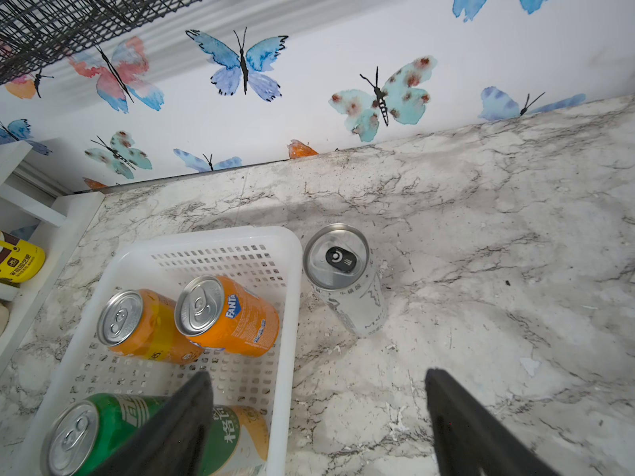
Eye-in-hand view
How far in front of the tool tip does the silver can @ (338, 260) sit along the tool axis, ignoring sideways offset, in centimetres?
11.2 cm
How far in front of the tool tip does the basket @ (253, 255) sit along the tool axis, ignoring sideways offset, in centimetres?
20.7 cm
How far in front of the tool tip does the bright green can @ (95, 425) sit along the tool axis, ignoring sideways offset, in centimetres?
7.2 cm
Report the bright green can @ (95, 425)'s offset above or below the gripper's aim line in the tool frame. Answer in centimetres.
Down by 14.8 cm
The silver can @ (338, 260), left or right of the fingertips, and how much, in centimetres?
Right by 1.8 cm
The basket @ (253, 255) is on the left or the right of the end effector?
Left
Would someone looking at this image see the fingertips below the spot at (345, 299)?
Yes
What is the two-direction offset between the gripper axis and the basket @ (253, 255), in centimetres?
Left by 7.1 cm, down by 6.9 cm
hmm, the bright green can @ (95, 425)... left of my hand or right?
Left
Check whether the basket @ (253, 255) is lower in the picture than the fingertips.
No
